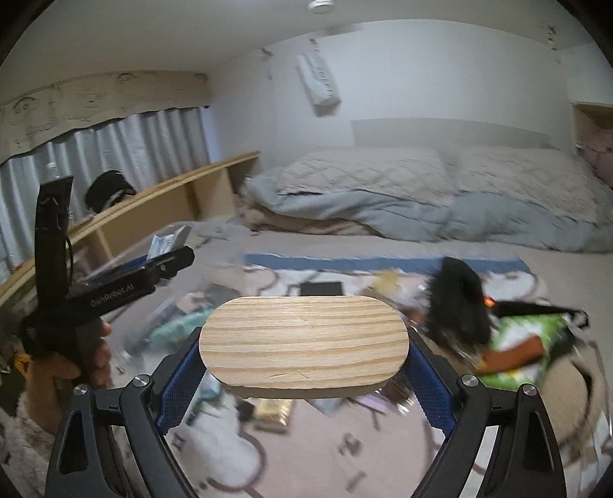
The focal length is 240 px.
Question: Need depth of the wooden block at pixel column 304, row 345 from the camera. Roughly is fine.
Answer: Around 3 inches.

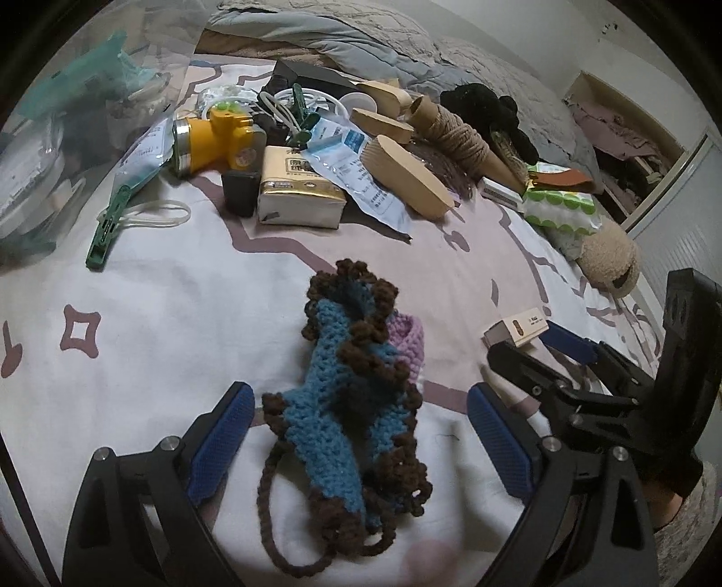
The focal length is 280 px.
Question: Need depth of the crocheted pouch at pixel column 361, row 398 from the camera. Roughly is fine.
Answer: Around 4 inches.

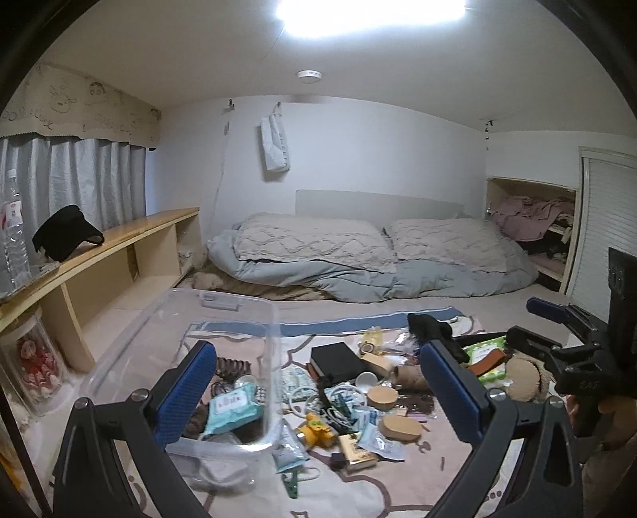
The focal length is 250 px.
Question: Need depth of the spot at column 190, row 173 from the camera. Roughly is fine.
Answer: Around 46 inches.

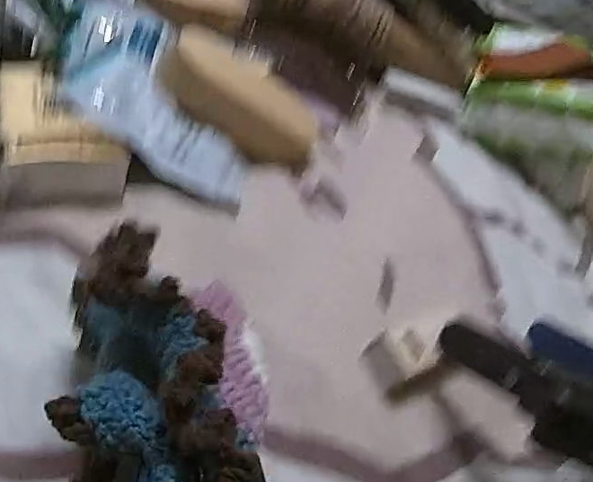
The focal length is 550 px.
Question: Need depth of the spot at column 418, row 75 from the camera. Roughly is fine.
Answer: Around 16 inches.

